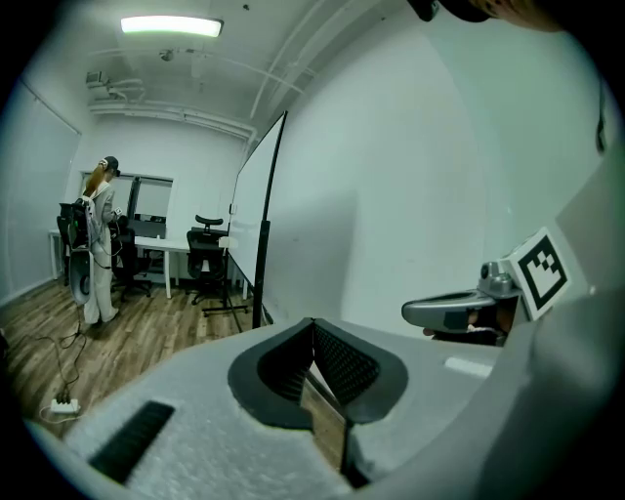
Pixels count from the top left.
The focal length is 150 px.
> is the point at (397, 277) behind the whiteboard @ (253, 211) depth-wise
no
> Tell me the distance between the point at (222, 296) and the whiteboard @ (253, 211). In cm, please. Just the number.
194.0
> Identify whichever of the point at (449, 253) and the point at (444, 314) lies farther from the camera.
point at (449, 253)
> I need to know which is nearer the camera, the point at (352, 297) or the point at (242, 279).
point at (352, 297)
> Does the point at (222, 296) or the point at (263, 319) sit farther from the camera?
point at (222, 296)
